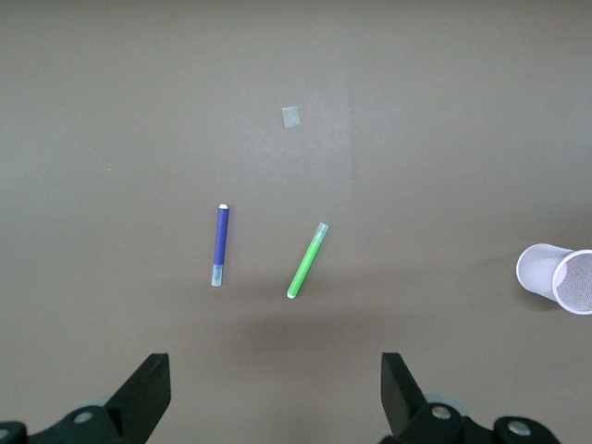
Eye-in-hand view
Operator: Does a 22 centimeters forward stroke of the gripper leave the fingertips short of the green pen at (309,256)? Write 1 for yes and 0 for no.
Robot: 1
Operator: Is the purple pen at (223,210) at a distance of at most 80 centimeters from the gripper's fingertips, in a straight line? Write 1 for yes and 0 for no.
Robot: 1
Operator: Need to move the gripper toward the green pen at (309,256) — which way sideways should it go?
Robot: right
